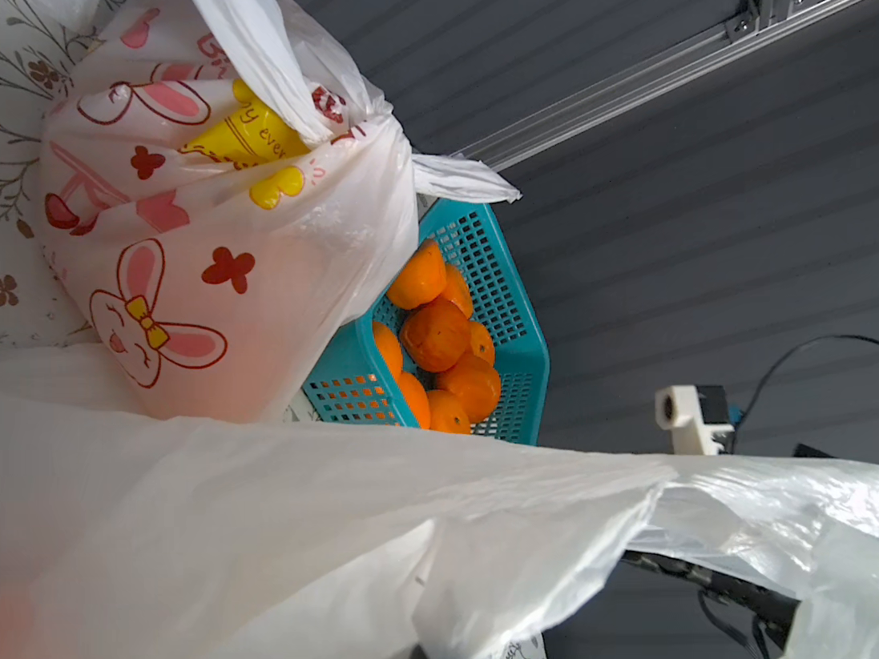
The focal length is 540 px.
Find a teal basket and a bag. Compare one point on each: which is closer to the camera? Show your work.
Teal basket: pixel (353, 391), depth ≈ 39.1 cm
Bag: pixel (236, 174), depth ≈ 28.0 cm
Depths: 28.0 < 39.1
Closer: bag
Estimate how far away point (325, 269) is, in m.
0.29
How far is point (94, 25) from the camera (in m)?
0.35
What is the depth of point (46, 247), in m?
0.29
